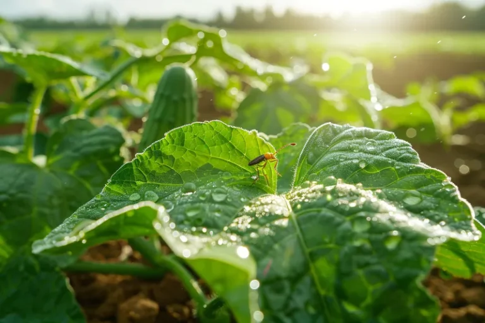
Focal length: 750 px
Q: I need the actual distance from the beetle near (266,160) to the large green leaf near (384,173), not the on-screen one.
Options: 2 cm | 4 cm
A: 4 cm
